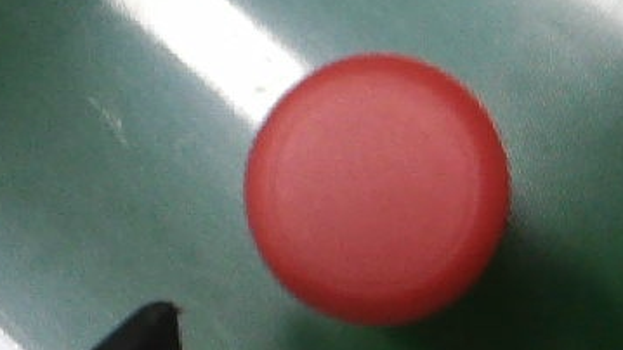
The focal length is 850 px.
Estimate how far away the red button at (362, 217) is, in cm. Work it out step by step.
Real size ≈ 3.7 cm
Opposite edges: (317, 308), (437, 70)
Size in the image = sqrt((437 - 317)^2 + (308 - 70)^2) = 267 px
Distance = focal length * real size / size in the image = 850 * 3.7 / 267 = 11.8 cm
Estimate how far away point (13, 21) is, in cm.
20.4
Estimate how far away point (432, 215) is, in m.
0.114
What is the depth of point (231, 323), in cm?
19.1
